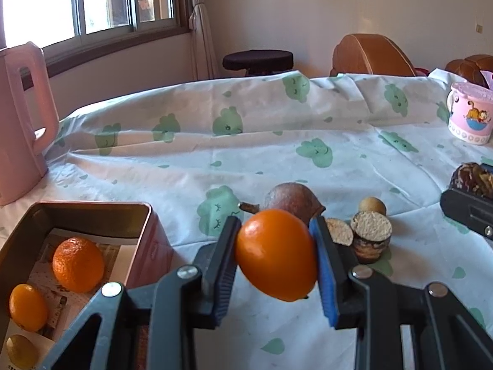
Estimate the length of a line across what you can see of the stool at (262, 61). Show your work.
Real size ~ 57.4 cm
Edges: (222, 64), (293, 60)
Size in pixels = sqrt((293 - 222)**2 + (64 - 60)**2) = 71 px
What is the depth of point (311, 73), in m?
2.389
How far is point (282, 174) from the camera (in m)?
0.281
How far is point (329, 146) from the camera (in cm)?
33.0
